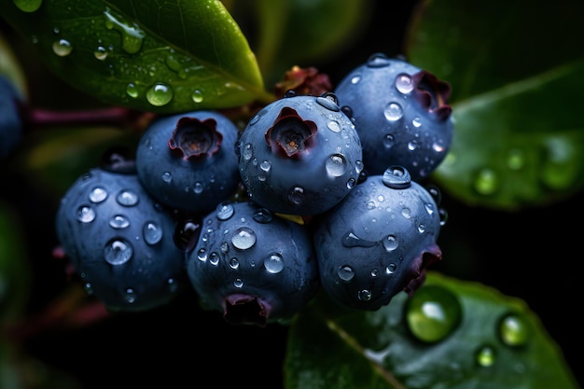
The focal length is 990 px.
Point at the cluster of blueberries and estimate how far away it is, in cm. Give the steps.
Position in the image: (271, 201)
Edges: (67, 255), (445, 154)
Apparent size = sqrt((445 - 67)**2 + (255 - 154)**2) = 391 px
Real size ~ 4.2 cm
Distance = focal length * real size / apparent size = 990 * 4.2 / 391 = 10.6 cm
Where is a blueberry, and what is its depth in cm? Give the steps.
Position in the image: (378, 241)
Edges: (335, 300), (419, 185)
Apparent size = sqrt((419 - 335)**2 + (300 - 185)**2) = 142 px
Real size ~ 1.5 cm
Distance = focal length * real size / apparent size = 990 * 1.5 / 142 = 10.5 cm
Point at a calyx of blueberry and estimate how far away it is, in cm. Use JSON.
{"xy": [195, 138], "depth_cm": 10.7}
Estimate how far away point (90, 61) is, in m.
0.111
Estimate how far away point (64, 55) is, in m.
0.111
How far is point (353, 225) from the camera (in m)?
0.101
